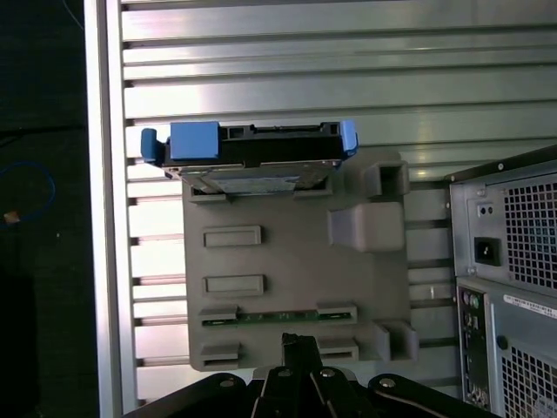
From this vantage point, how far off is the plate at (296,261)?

It's roughly 13.2 in from the lens.

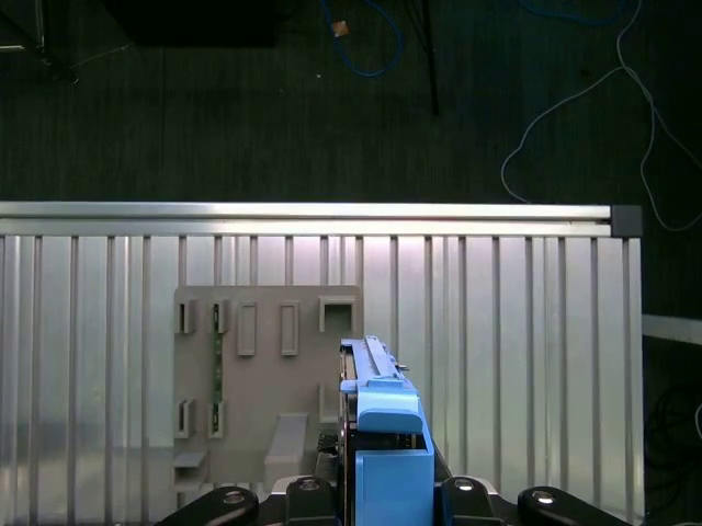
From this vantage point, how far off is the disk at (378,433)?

It's roughly 4.6 in from the lens.

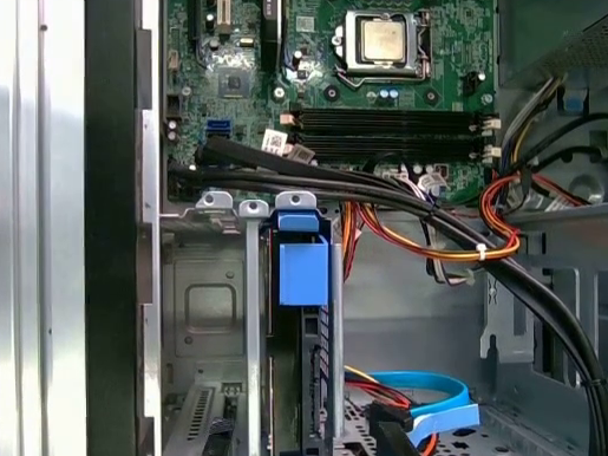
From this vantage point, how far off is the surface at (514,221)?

It's roughly 12.9 in from the lens.

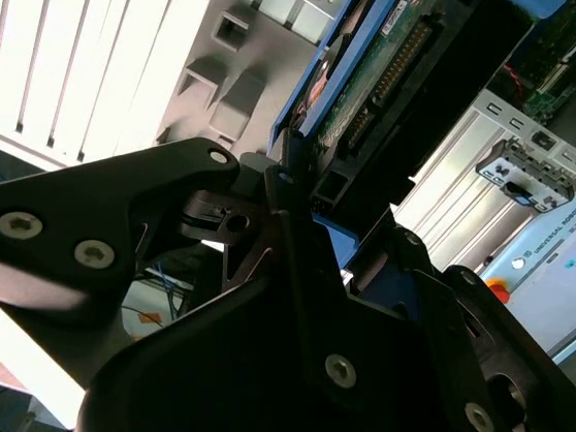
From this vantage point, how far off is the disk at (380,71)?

It's roughly 4.5 in from the lens.

